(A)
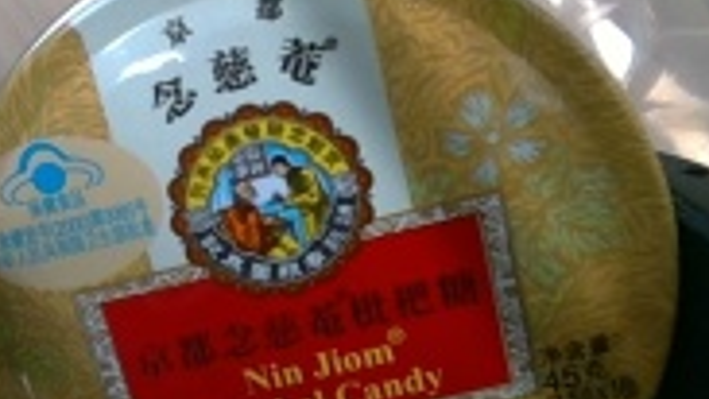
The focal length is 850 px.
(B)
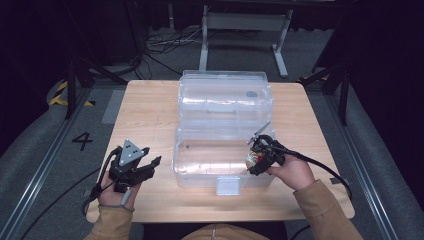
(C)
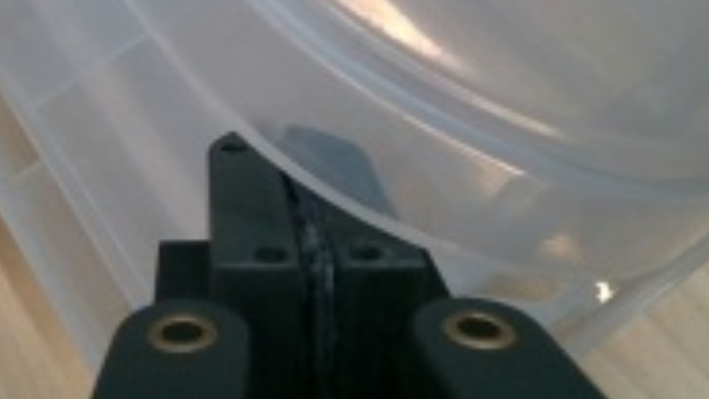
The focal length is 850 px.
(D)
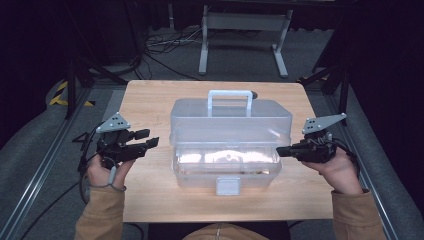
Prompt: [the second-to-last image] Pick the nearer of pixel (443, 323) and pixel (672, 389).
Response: pixel (443, 323)

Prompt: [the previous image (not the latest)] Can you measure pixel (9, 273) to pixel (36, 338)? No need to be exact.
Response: 3 centimeters

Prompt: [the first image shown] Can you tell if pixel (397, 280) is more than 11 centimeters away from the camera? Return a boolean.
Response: false

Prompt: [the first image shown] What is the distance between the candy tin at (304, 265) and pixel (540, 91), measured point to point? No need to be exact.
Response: 2 centimeters

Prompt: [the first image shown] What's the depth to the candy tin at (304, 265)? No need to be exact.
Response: 7 centimeters

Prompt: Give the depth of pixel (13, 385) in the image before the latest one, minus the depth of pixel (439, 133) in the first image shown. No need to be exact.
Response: 20 centimeters

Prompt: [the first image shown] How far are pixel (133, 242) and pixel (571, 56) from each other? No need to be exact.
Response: 4 centimeters

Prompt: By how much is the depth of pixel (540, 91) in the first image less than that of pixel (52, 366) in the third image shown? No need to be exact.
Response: 20 centimeters

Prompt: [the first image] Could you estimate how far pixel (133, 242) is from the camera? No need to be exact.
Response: 7 centimeters

